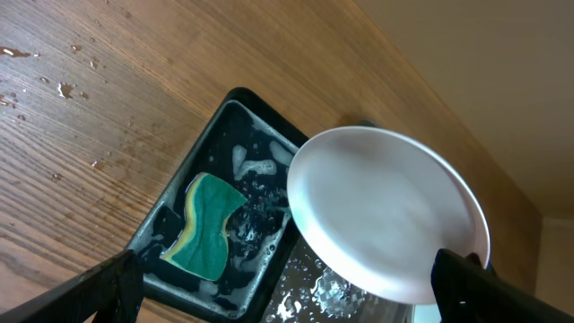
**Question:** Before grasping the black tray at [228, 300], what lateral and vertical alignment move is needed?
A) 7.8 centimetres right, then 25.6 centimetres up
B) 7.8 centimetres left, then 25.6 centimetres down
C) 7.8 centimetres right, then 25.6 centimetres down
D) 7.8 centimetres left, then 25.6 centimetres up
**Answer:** B

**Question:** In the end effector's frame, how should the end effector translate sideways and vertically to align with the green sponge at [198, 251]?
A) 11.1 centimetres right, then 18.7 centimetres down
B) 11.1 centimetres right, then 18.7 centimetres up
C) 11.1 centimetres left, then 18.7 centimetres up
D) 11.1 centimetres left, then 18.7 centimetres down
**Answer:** D

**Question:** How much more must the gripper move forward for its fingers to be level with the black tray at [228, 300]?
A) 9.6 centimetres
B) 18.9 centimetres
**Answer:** B

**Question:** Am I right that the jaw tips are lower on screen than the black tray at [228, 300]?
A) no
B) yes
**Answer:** A

